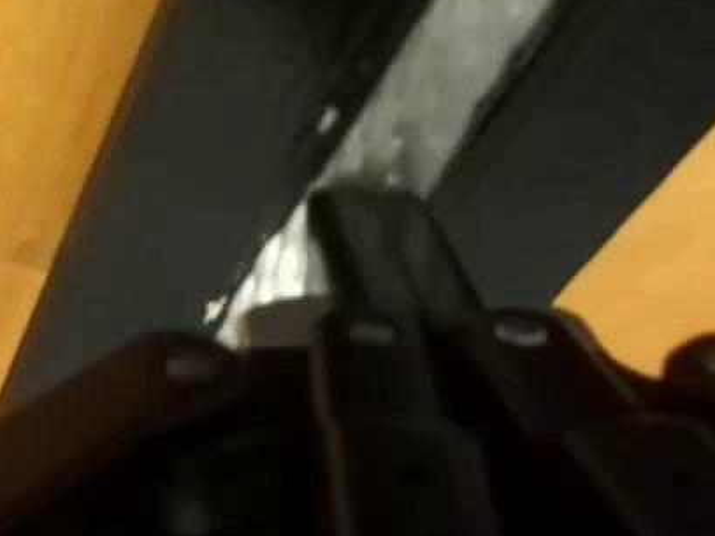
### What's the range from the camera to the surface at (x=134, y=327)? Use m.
Around 0.198 m

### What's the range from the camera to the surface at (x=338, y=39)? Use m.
Around 0.155 m

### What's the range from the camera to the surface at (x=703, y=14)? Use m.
Around 0.155 m

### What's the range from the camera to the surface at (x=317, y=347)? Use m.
Around 0.128 m

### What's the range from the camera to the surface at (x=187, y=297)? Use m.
Around 0.192 m

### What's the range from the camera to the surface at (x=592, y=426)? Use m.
Around 0.111 m

